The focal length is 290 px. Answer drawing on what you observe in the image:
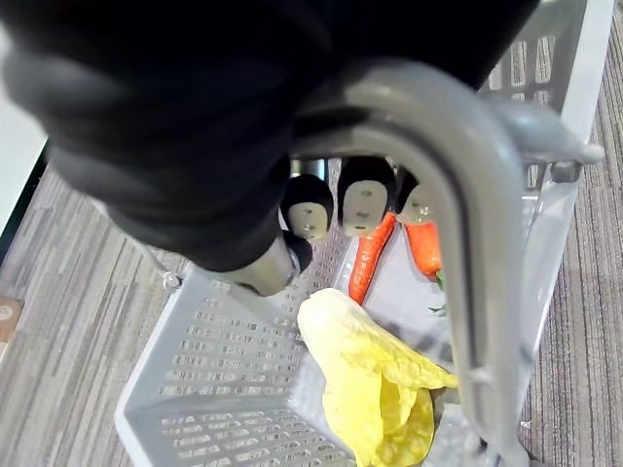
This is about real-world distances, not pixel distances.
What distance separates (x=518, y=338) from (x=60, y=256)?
1278 millimetres

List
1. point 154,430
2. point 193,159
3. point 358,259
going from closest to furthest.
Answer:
point 193,159 → point 154,430 → point 358,259

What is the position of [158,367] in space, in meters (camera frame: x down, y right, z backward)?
(0.108, -0.130, -0.257)

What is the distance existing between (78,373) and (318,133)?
101.5cm

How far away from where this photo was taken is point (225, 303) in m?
0.291

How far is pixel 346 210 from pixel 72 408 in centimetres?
99.0

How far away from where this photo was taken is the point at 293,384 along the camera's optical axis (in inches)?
14.63

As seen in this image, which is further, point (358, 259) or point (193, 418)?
point (358, 259)

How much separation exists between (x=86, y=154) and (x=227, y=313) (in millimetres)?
267

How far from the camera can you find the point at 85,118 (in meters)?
0.044

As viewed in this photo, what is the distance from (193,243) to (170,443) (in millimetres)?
264

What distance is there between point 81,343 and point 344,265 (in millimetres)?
828

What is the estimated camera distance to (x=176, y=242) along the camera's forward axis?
69 millimetres

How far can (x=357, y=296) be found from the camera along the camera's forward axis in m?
0.396

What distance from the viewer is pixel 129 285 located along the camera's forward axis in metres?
0.828

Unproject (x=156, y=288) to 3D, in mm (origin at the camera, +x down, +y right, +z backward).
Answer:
(119, -404, -789)

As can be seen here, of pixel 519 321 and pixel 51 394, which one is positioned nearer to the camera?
pixel 519 321

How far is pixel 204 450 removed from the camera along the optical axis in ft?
0.858

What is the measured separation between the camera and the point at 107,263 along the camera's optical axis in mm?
892

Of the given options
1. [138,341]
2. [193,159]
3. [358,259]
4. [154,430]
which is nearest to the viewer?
[193,159]

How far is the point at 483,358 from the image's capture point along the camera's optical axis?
0.239 ft

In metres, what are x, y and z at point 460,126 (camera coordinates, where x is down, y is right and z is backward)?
(-0.020, 0.026, -0.049)
